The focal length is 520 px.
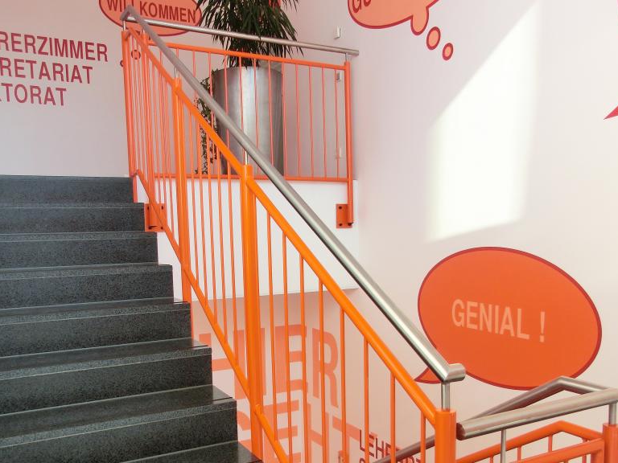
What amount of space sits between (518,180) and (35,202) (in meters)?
2.58

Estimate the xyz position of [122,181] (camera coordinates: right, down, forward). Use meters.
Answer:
(-1.07, -0.29, 2.95)

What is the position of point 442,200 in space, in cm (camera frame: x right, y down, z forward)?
(83, -19, 330)

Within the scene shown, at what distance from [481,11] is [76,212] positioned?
8.15ft

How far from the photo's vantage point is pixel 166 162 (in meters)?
2.62

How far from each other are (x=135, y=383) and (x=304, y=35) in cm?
361

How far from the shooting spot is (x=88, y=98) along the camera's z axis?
4.76m

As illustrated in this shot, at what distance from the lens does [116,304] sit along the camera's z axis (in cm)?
233

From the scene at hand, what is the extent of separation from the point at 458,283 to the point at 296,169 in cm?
222

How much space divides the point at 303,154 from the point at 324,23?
3.77 ft

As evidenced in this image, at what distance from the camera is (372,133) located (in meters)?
3.85

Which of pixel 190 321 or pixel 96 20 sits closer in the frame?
pixel 190 321

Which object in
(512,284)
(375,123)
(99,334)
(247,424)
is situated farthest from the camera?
(247,424)

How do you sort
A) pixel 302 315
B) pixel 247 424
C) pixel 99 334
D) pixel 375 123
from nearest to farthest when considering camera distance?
pixel 302 315
pixel 99 334
pixel 375 123
pixel 247 424

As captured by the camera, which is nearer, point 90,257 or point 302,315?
point 302,315

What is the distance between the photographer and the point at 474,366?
3142mm

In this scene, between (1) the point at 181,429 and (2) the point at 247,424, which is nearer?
(1) the point at 181,429

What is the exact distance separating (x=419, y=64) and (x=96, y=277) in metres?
2.40

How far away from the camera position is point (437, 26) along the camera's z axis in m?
3.30

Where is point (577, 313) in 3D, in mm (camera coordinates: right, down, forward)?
(1296, 399, 2598)

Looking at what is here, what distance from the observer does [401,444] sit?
12.2 feet

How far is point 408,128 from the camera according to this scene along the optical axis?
3528mm

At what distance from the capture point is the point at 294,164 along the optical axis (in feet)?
16.4
